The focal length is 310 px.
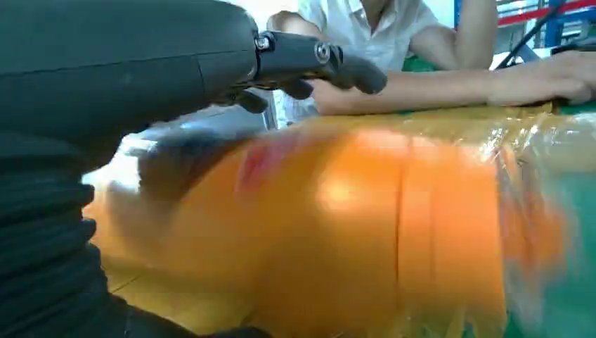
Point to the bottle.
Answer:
(366, 233)

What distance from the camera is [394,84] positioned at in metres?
0.412
